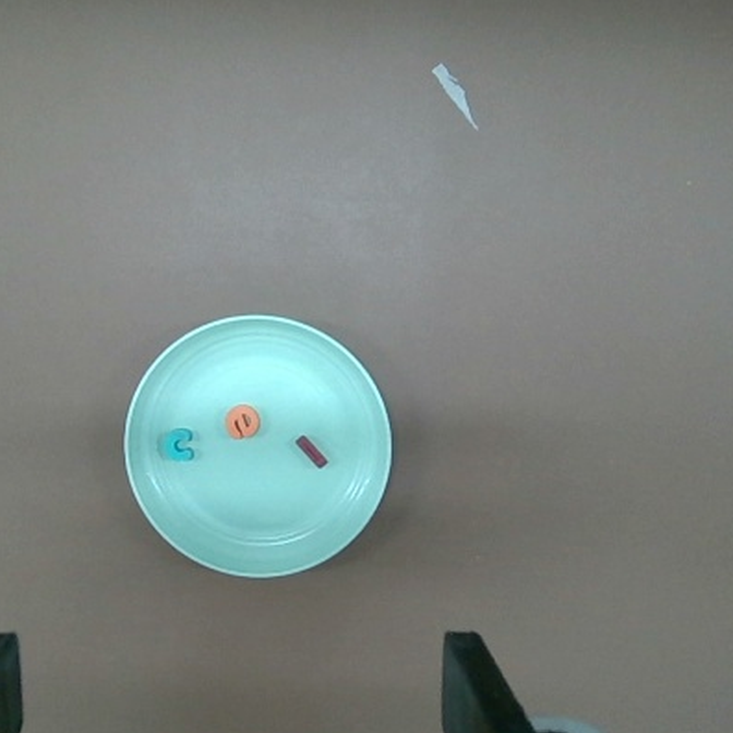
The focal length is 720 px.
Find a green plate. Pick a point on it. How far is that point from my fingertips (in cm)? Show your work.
Where the fingertips would meet: pixel (234, 647), depth ≈ 16.4 cm
Green plate: pixel (250, 506), depth ≈ 55.4 cm
Forward = object depth - fingertip depth = 55.4 - 16.4 = 39.0 cm
Right of the fingertips ≈ -1.2 cm
Down from the fingertips ≈ 3.8 cm
Distance = sqrt(forward^2 + right^2 + down^2) = sqrt(39.0^2 + (-1.2)^2 + 3.8^2) = 39.2 cm
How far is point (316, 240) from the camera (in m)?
0.538
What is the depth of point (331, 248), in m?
0.538
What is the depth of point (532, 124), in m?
0.521
